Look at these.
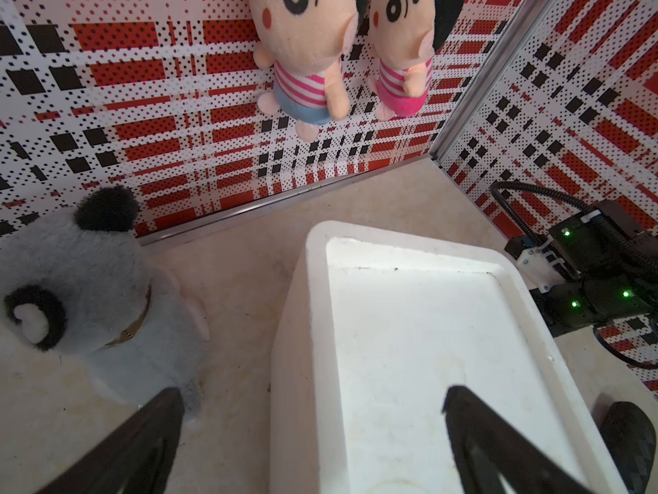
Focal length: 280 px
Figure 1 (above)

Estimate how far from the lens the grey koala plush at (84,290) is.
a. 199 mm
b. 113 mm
a
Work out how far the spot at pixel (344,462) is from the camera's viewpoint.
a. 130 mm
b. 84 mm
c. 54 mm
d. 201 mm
a
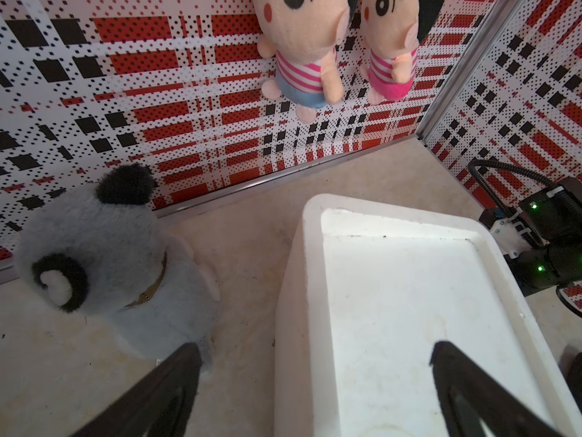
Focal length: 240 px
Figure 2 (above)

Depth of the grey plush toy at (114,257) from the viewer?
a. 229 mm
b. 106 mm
a
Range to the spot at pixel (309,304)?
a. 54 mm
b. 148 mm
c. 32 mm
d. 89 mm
b
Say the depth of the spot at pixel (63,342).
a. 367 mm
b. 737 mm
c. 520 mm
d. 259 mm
a
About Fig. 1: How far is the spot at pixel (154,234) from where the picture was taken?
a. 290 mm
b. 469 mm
b
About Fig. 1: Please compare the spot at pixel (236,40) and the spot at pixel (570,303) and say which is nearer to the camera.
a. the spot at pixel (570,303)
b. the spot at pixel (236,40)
b
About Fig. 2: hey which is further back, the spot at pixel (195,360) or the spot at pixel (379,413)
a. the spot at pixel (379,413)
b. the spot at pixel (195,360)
a
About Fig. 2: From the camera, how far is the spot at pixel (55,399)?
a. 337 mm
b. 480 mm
a
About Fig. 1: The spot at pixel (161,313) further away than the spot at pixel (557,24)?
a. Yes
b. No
b
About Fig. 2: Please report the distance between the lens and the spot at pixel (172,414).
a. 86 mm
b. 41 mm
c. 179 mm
a
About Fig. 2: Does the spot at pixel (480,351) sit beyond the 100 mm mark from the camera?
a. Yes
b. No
a
